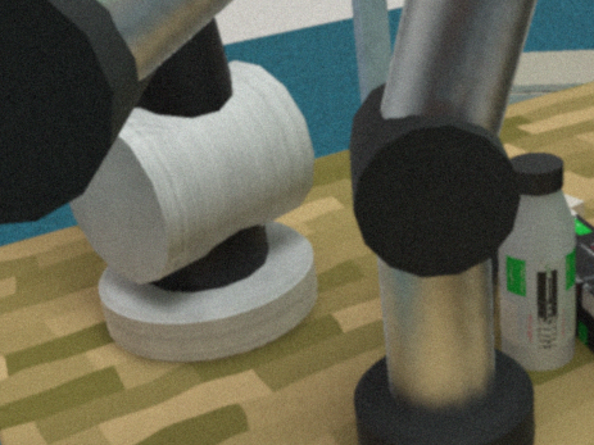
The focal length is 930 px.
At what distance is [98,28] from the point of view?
248mm

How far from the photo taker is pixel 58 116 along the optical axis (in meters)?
0.247

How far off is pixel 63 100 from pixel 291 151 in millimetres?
342

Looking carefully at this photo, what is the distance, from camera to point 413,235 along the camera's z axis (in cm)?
38.9

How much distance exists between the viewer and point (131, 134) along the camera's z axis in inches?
20.83

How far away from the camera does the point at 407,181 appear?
0.379 meters

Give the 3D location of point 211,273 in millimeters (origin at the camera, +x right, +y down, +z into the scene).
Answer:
(-53, 32, 585)

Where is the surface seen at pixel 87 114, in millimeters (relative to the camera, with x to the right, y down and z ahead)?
(-54, -28, 247)

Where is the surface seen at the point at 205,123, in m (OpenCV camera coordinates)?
(-0.053, -0.058, 0.551)

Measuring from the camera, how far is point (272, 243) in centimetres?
63.8

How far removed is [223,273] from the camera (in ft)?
1.925

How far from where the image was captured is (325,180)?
2.672 ft

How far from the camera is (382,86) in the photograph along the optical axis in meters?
0.436
